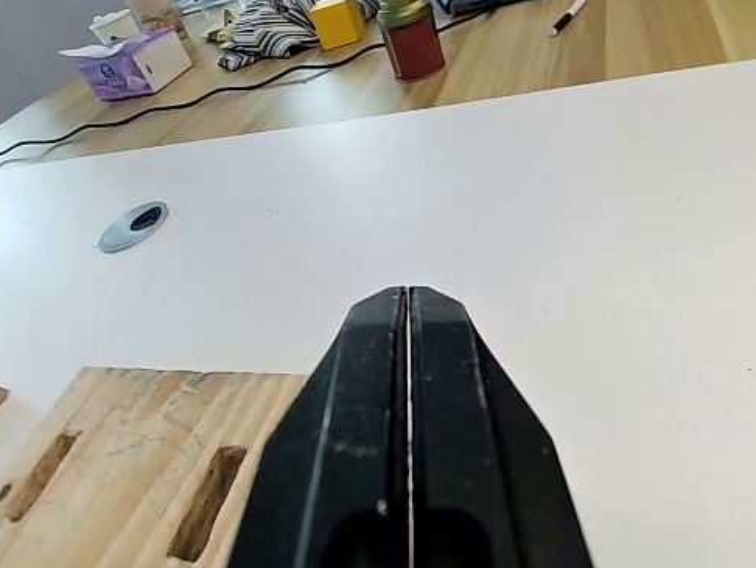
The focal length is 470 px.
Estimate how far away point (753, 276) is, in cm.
19.6
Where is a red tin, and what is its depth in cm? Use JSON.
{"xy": [409, 35], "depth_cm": 44.0}
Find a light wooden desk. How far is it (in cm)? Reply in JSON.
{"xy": [703, 7], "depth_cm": 39.5}
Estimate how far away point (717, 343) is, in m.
0.181
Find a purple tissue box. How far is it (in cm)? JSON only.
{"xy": [128, 59], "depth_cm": 67.5}
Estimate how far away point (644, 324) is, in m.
0.196
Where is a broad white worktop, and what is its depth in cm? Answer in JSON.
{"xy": [703, 224], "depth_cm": 22.4}
